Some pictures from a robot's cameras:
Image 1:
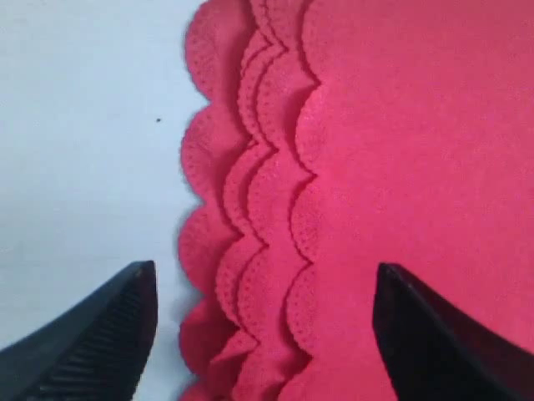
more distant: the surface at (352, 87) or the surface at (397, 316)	The surface at (352, 87).
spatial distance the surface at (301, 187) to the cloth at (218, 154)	3.6 cm.
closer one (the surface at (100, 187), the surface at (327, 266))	The surface at (100, 187).
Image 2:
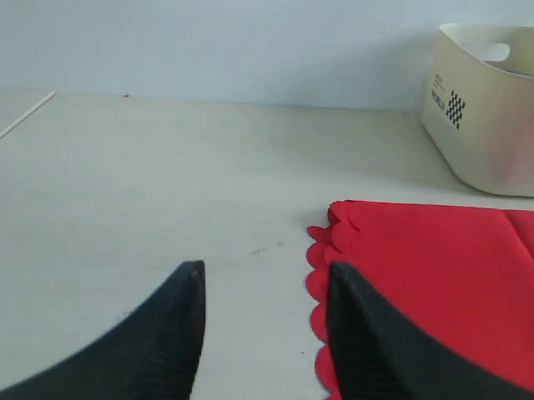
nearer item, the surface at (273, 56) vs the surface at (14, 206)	The surface at (14, 206).
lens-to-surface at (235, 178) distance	49.5 cm.
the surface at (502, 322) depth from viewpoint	32.9 cm.
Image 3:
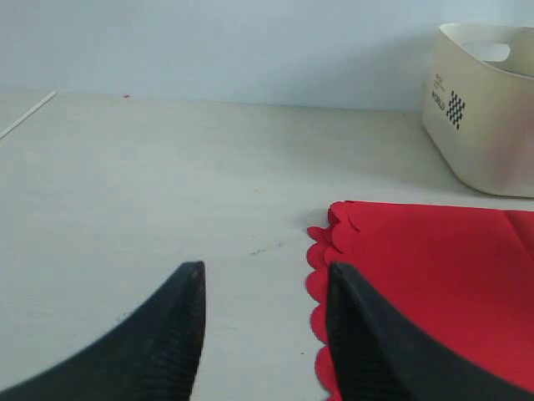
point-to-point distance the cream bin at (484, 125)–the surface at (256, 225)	27.2 cm.
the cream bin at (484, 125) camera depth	45.4 cm.
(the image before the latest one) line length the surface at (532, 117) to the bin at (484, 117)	4.5 cm.
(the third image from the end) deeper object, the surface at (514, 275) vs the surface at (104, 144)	The surface at (514, 275).
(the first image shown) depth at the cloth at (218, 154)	15.6 cm.
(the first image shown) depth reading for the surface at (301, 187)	16.5 cm.
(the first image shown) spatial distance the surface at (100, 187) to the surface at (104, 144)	1.5 cm.
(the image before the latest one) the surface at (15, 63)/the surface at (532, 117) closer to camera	The surface at (532, 117).
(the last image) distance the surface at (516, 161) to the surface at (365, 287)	43.0 cm.
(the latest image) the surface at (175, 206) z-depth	44.7 cm.
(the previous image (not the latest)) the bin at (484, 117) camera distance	45.0 cm.
